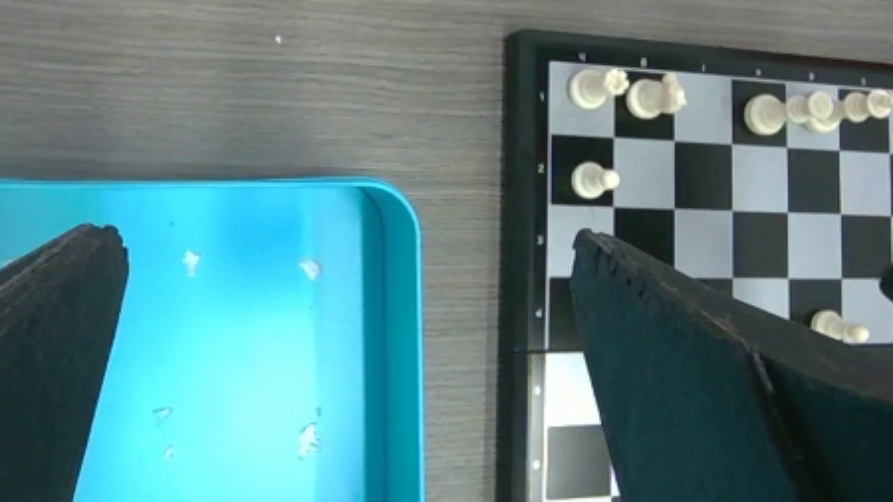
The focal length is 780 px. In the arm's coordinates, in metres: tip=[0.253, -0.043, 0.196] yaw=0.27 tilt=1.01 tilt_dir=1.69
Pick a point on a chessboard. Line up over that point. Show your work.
Chessboard: pixel (790, 219)
Spot straight below the gripper: (247, 244)
Offset right in the picture ≈ 0.257 m
Offset up in the picture ≈ 0.011 m
Picture right, in the arm's axes = (cos(yaw), sin(yaw)) = (cos(0.27), sin(0.27)) = (0.964, 0.267)
Picture up, in the arm's axes = (-sin(yaw), cos(yaw)) = (-0.267, 0.964)
Move = offset right · picture right + offset up · picture up = 0.257 · (0.964, 0.267) + 0.011 · (-0.267, 0.964) = (0.245, 0.079) m
Target = tip + move = (0.253, -0.043) + (0.245, 0.079) = (0.498, 0.036) m
Distance to move = √(0.245² + 0.079²) = 0.257 m
Lined up before the move (within 0.02 m)? 0.257 ≥ 0.02, so no
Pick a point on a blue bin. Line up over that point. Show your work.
Blue bin: pixel (249, 491)
Spot straight below the gripper: (247, 244)
Offset right in the picture ≈ 0.002 m
Offset up in the picture ≈ -0.101 m
Picture right, in the arm's axes = (cos(yaw), sin(yaw)) = (cos(0.27), sin(0.27)) = (0.964, 0.267)
Picture up, in the arm's axes = (-sin(yaw), cos(yaw)) = (-0.267, 0.964)
Move = offset right · picture right + offset up · picture up = 0.002 · (0.964, 0.267) + (-0.101) · (-0.267, 0.964) = (0.029, -0.097) m
Target = tip + move = (0.253, -0.043) + (0.029, -0.097) = (0.282, -0.140) m
Distance to move = √(0.029² + (-0.097)²) = 0.101 m
Lined up before the move (within 0.02 m)? 0.101 ≥ 0.02, so no
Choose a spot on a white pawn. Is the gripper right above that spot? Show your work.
White pawn: pixel (592, 88)
Spot straight below the gripper: (247, 244)
Offset right in the picture ≈ 0.150 m
Offset up in the picture ≈ 0.069 m
Picture right, in the arm's axes = (cos(yaw), sin(yaw)) = (cos(0.27), sin(0.27)) = (0.964, 0.267)
Picture up, in the arm's axes = (-sin(yaw), cos(yaw)) = (-0.267, 0.964)
Move = offset right · picture right + offset up · picture up = 0.150 · (0.964, 0.267) + 0.069 · (-0.267, 0.964) = (0.126, 0.107) m
Target = tip + move = (0.253, -0.043) + (0.126, 0.107) = (0.379, 0.064) m
Distance to move = √(0.126² + 0.107²) = 0.165 m
Lined up (within 0.02 m)? 0.165 ≥ 0.02, so no
